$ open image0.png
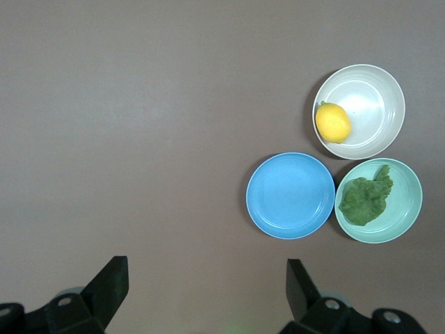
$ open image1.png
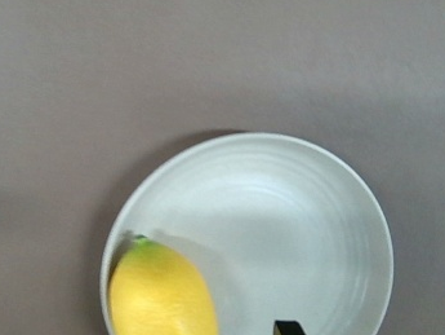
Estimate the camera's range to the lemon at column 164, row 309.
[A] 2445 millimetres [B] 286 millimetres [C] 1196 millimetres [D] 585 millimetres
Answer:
B
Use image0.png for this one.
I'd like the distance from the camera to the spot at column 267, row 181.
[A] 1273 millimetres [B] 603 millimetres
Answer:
B
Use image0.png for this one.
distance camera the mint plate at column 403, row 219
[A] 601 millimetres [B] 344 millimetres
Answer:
A
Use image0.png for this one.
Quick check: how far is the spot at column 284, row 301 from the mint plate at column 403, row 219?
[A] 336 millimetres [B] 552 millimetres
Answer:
A
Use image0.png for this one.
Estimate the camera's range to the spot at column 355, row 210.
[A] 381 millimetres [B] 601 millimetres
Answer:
B
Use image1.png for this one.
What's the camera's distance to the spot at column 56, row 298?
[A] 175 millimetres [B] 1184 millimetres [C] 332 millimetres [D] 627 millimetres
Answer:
C
